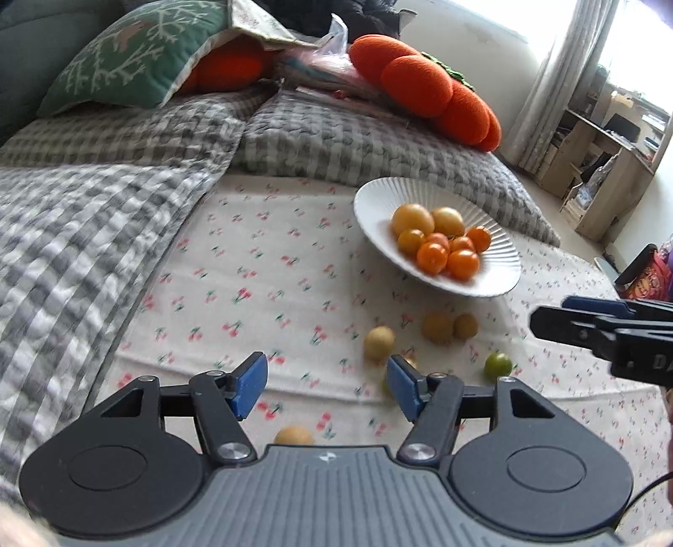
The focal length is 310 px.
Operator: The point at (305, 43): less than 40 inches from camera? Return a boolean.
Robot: true
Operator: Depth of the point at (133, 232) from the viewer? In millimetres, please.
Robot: The camera is 242 millimetres from the point at (133, 232).
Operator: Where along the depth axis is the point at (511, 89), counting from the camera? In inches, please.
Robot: About 66.9 inches.
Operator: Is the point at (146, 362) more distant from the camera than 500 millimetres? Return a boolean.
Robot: false
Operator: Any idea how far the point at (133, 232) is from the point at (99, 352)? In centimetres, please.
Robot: The distance is about 11.3 centimetres.
